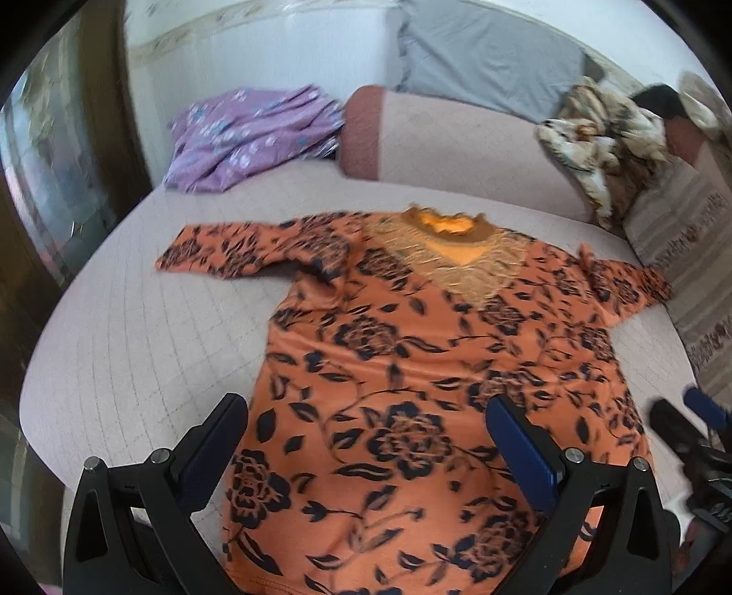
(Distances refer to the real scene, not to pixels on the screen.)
point (604, 266) → point (499, 334) length = 393 mm
measured distance point (379, 299) to point (473, 166) = 472 mm
point (170, 167) depth value = 519 mm
foreground pick, point (164, 514) vs point (604, 266) = Point (164, 514)
depth at point (473, 166) = 575 mm
distance from camera to point (499, 334) = 316 mm
point (571, 353) z distance from camera = 302 mm
